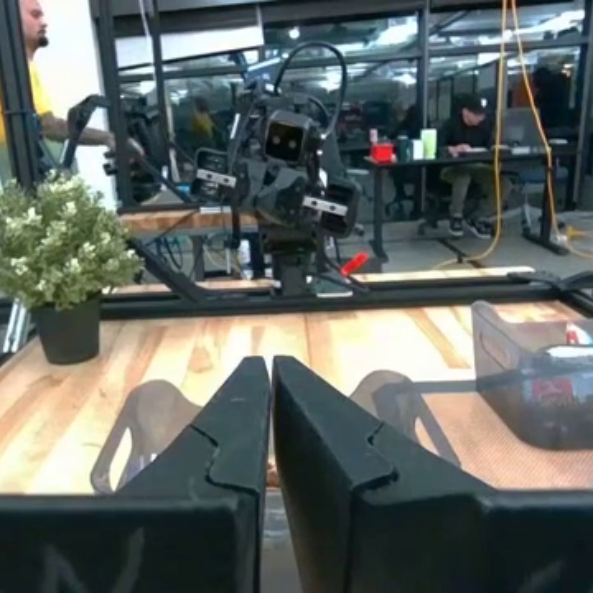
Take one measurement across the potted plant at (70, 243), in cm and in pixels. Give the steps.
Actual size: about 13.5 cm
Opposite edges: (20, 302), (102, 208)
Size in pixels = sqrt((102 - 20)^2 + (302 - 208)^2) = 125 px
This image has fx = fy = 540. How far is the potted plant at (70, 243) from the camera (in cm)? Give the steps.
Distance from the camera = focal length * actual size / size in pixels = 540 * 13.5 / 125 = 58.3 cm
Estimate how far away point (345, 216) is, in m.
0.578
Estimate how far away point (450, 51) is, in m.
4.348
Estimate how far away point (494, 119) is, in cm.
436.0
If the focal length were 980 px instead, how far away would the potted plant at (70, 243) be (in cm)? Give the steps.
Distance from the camera = focal length * actual size / size in pixels = 980 * 13.5 / 125 = 105.8 cm
